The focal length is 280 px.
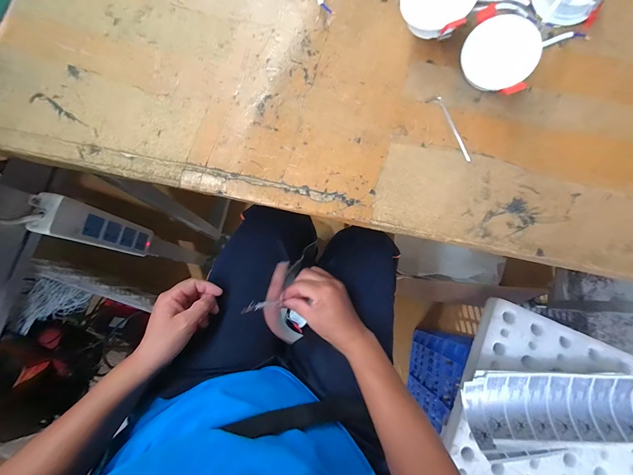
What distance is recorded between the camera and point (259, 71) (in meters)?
0.327

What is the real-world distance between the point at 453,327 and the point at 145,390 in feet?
3.119

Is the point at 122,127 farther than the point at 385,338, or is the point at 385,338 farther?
the point at 385,338

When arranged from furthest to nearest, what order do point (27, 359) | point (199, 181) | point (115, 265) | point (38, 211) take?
1. point (115, 265)
2. point (27, 359)
3. point (38, 211)
4. point (199, 181)

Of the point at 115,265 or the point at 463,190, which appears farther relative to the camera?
the point at 115,265

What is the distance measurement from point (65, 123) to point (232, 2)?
0.767 feet

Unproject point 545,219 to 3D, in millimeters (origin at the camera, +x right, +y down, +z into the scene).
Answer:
(240, -19, 298)

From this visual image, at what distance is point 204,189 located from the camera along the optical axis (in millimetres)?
300

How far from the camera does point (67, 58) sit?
1.051 feet

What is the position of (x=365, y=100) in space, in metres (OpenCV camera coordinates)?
(0.056, -0.157, 0.325)

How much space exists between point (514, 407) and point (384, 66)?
65.0 centimetres

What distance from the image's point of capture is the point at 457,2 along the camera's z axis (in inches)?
11.39

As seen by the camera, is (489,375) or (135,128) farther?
(489,375)

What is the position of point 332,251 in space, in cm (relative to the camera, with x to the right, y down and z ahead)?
(2.7, 2.4, 48.0)

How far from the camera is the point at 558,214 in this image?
29.8 centimetres

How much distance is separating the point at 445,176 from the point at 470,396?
1.596 feet

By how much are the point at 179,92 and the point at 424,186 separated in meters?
0.291

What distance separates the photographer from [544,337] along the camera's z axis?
1.925 feet

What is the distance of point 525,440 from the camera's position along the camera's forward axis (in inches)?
20.96

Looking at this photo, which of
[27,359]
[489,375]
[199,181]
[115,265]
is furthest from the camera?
[115,265]

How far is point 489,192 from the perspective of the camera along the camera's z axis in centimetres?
30.0

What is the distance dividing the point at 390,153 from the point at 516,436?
599mm

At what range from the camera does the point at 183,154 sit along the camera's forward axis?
30.4 cm
